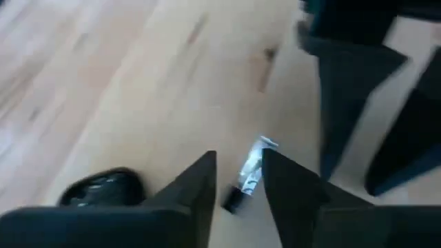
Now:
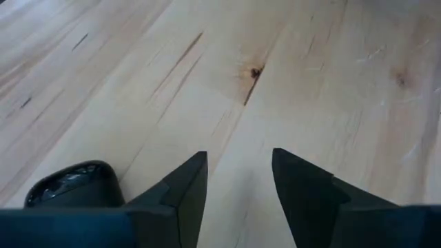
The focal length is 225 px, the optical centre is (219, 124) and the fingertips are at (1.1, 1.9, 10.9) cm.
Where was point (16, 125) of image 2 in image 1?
[30, 138]
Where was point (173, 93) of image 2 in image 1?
[180, 88]
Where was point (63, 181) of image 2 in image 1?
[87, 190]
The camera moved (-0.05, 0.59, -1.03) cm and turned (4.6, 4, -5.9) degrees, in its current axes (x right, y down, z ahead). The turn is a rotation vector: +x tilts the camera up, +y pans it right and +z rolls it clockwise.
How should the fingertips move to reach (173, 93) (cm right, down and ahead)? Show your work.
In image 1: (180, 88)
Lens distortion: small
Corrected for the turn = (180, 88) rotated by (-4.6, -4, 5.9) degrees = (167, 101)
Disparity in y = 101 − 93 = 8 px, too small to triangulate
Depth by eye ≈ 14.5 cm
Right of the camera = (x − centre x) × depth ÷ focal length = (173 − 219) × 14.5 ÷ 225 = -3.0 cm
Down from the camera = (y − centre y) × depth ÷ focal length = (93 − 124) × 14.5 ÷ 225 = -2.0 cm
From the fingertips = (right, down, depth) − fingertips = (-3.0, -2.0, 14.5) − (1.1, 1.9, 10.9) = (-4.1, -3.9, 3.6) cm
Between the fingers? no
